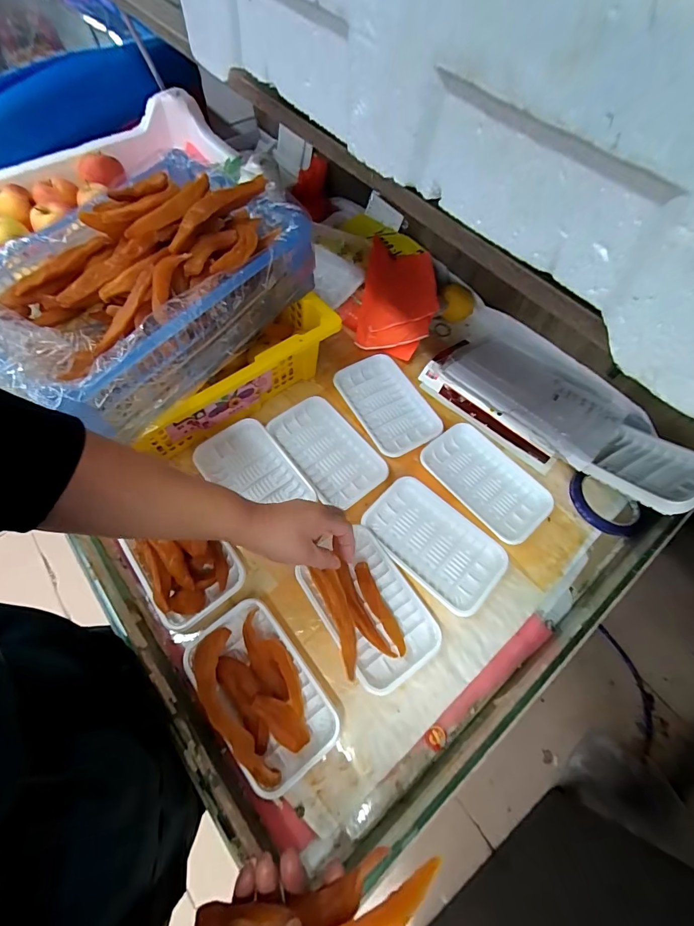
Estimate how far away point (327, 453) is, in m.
0.583
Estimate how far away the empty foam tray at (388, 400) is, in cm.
62.9
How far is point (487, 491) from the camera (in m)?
0.551
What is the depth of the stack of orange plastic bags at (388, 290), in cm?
68.3
